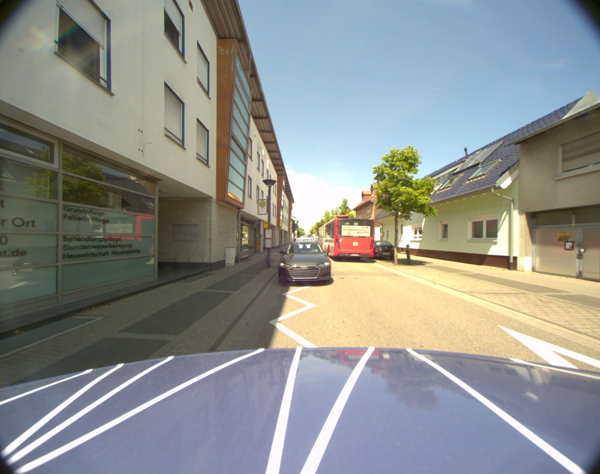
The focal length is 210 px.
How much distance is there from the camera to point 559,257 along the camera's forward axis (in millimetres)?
8763

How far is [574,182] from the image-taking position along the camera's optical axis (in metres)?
8.07

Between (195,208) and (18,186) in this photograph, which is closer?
(18,186)

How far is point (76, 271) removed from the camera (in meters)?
4.15

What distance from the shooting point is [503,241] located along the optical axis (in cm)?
1076

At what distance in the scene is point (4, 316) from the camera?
3155 mm

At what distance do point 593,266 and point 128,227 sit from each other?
15.2m

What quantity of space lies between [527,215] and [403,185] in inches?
215

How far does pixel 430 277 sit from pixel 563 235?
17.3 feet

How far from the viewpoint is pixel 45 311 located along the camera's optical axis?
367cm

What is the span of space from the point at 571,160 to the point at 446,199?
555 centimetres

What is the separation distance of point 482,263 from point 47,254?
16.8 meters

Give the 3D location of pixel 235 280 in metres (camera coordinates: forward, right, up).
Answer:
(8.24, -2.51, -1.67)

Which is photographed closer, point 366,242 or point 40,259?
point 40,259

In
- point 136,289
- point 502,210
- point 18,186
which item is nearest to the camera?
point 18,186

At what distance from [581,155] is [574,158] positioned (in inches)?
7.3

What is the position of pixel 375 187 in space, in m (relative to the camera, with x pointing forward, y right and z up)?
(13.30, 4.62, 3.05)

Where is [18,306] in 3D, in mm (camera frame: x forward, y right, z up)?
(3359, -4485, -1115)

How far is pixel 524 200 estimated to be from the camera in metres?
9.86

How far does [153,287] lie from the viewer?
19.6 ft

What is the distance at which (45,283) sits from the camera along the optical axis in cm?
370

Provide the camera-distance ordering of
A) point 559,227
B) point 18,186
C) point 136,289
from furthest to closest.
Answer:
point 559,227
point 136,289
point 18,186

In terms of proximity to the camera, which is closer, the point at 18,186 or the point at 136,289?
the point at 18,186
